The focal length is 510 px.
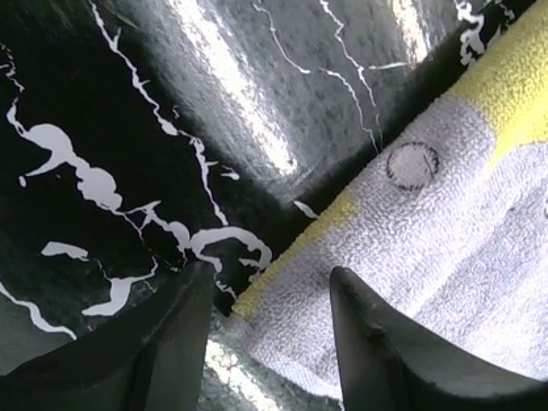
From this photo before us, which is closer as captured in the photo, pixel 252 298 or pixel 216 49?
pixel 216 49

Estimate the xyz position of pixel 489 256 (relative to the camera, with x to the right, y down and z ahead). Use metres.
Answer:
(0.079, 0.019, 0.187)

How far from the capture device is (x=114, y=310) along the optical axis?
0.146 meters

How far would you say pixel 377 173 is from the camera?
0.153m

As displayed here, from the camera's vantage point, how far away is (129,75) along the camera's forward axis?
0.120 meters

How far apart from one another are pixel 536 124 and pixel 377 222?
6.3 cm

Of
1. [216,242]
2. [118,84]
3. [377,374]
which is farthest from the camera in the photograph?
[216,242]

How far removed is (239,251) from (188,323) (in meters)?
0.049

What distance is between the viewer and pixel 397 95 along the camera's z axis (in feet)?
0.499

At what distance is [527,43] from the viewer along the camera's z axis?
0.149 metres

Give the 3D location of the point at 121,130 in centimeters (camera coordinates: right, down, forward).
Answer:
(-3.7, -1.8, 12.5)

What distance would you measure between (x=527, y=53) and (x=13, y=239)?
0.150m

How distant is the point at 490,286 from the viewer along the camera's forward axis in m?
0.195

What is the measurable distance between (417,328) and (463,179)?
0.070 meters

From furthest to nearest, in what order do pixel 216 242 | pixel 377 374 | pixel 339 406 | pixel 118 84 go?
pixel 339 406
pixel 216 242
pixel 118 84
pixel 377 374

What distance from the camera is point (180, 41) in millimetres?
121

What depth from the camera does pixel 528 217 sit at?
0.186m

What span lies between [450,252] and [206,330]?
8.8 cm

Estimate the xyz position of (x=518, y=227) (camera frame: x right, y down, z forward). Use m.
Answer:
(0.090, 0.008, 0.187)

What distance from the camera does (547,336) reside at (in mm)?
230

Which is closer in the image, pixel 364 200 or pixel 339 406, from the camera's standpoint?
pixel 364 200

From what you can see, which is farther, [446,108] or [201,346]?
[446,108]

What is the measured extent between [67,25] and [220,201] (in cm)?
5.9
